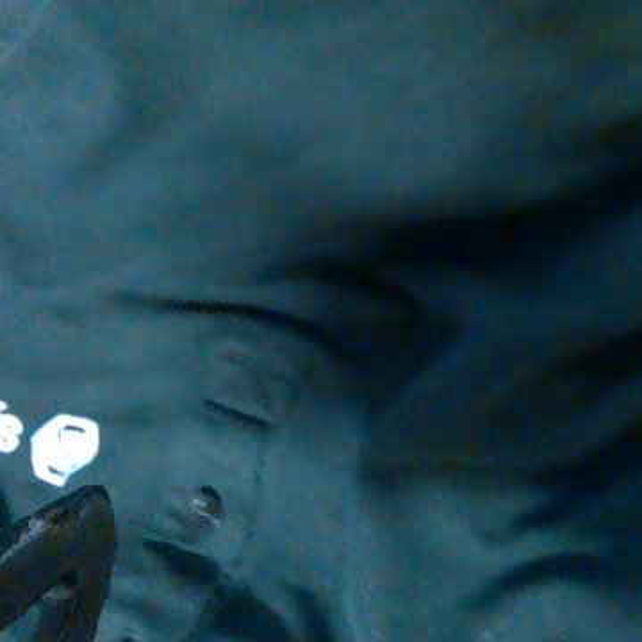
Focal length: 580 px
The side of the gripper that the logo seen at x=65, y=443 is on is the left.
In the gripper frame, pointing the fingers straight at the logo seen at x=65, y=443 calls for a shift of 4.2 in to the left and 1.6 in down.
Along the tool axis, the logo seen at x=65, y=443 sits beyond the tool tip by 3.1 in.
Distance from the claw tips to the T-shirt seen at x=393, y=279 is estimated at 3.4 in.
